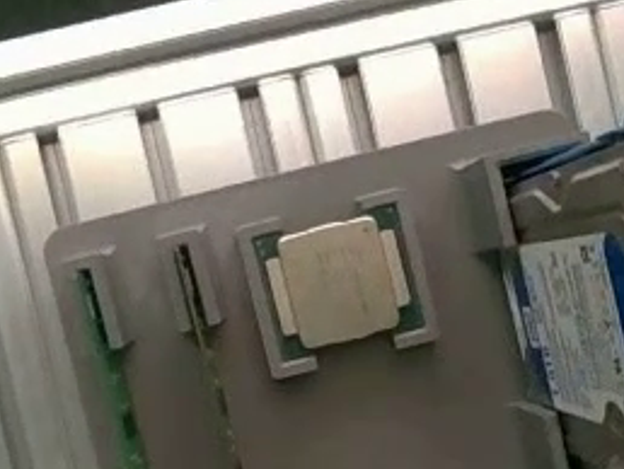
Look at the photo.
- depth separation the spot at <608, 455> to the spot at <126, 27>: 79 mm
- estimated 3D distance, the spot at <315, 6> to the spot at <620, 163>: 172 mm
- camera-to-spot at <620, 163> distance: 247 mm
